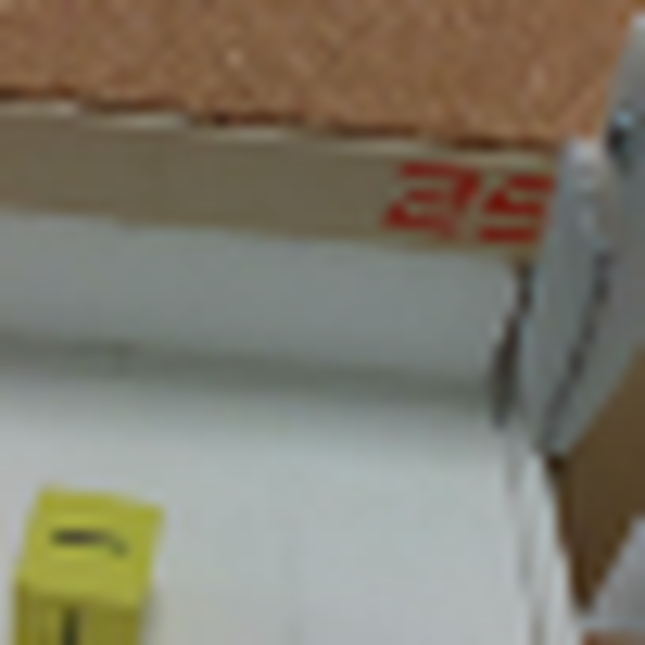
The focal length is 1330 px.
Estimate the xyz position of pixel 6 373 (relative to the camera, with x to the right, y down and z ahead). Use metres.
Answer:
(-0.105, 0.017, 0.436)

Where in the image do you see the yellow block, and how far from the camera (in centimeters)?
(82,600), 34.0 centimeters

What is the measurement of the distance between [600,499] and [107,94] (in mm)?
246

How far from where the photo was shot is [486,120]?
0.386m

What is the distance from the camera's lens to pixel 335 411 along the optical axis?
0.448 m

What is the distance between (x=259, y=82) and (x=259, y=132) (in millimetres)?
16

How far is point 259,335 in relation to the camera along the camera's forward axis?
1.492 feet

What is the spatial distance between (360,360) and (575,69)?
12.2 cm

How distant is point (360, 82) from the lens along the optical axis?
387 millimetres

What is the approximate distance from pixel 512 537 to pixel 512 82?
0.464ft

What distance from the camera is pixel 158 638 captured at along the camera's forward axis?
37.4 centimetres

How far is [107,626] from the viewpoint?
0.346 metres

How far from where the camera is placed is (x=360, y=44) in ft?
1.312

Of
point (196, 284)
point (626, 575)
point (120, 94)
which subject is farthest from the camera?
point (626, 575)

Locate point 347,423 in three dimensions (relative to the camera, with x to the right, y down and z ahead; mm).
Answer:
(8, 34, 444)

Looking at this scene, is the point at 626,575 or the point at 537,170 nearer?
the point at 537,170

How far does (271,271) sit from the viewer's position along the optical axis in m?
0.431

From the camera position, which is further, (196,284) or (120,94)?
(196,284)
